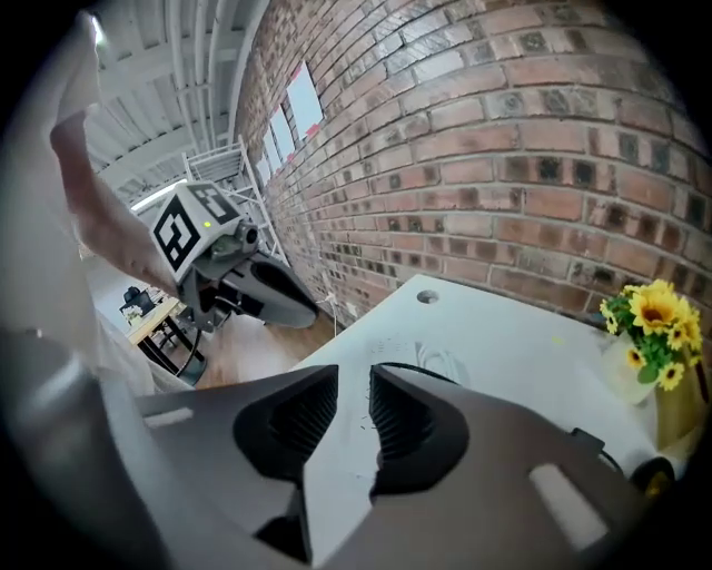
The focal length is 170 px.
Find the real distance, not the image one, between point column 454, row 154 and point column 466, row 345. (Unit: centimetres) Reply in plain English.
distance from point column 454, row 154 to point column 466, row 345 is roughly 39.0 centimeters

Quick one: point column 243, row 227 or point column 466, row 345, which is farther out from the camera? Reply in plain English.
Comparing how far point column 466, row 345 and point column 243, row 227 are from the camera, the farther is point column 466, row 345.

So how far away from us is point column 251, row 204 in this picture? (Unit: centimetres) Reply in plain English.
In camera coordinates, point column 251, row 204 has a depth of 202.0 centimeters.

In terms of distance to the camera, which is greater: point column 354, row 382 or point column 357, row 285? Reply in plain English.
Between point column 354, row 382 and point column 357, row 285, the more distant from the lens is point column 357, row 285.

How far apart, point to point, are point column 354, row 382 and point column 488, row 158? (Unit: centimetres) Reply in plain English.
Measured in 3D, the distance from point column 354, row 382 to point column 488, row 158 is 49.2 centimeters.

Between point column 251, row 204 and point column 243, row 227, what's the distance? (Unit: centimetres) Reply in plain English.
The 3D distance between point column 251, row 204 and point column 243, row 227 comes to 252.6 centimeters.

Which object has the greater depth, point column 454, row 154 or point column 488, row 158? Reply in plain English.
Of point column 454, row 154 and point column 488, row 158, the more distant from the viewpoint is point column 454, row 154.

